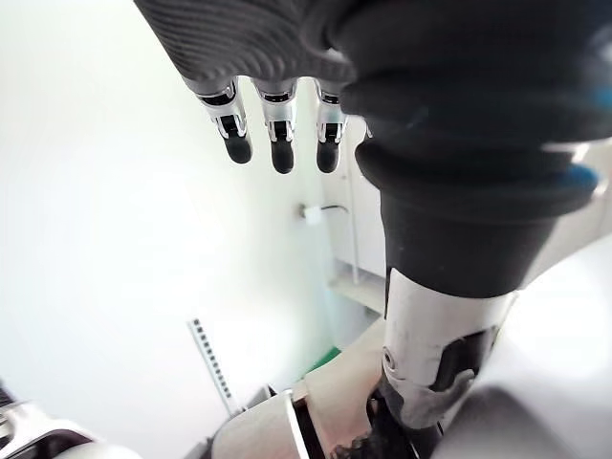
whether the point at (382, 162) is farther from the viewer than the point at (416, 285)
no
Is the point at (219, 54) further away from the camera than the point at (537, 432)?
no
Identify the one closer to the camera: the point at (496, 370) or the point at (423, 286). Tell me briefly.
Pretty sure it's the point at (423, 286).
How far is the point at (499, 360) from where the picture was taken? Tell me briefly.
14.0 cm, roughly.
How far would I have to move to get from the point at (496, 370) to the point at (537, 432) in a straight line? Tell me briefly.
Around 2.7 cm.
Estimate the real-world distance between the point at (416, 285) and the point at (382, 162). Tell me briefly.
Close to 4.1 cm.
